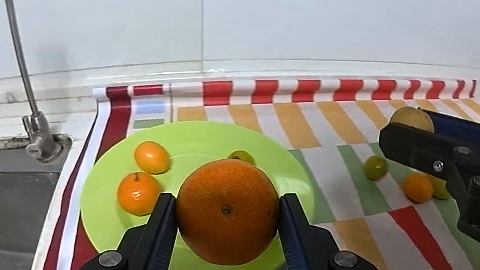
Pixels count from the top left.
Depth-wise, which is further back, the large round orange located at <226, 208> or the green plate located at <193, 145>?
the green plate
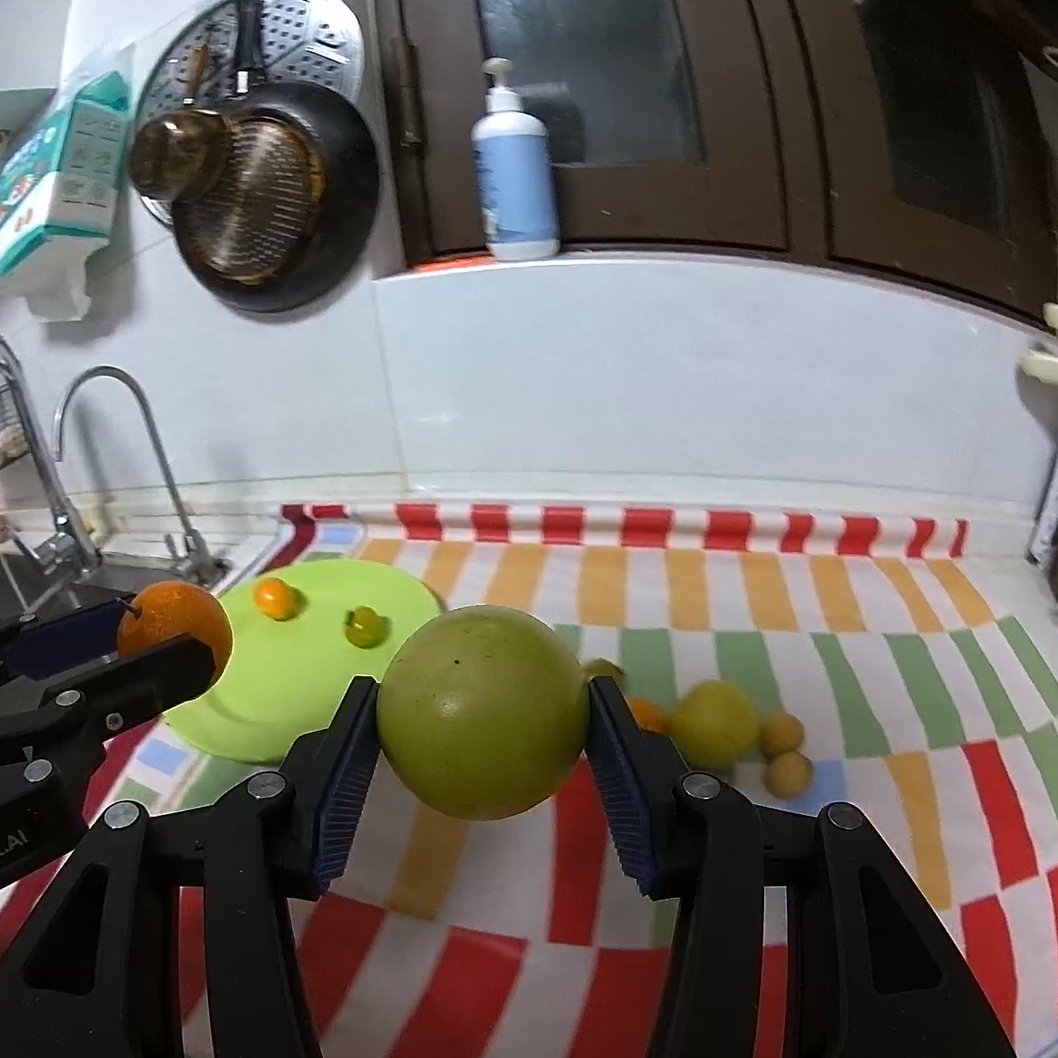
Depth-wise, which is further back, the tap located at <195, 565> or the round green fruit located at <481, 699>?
the tap
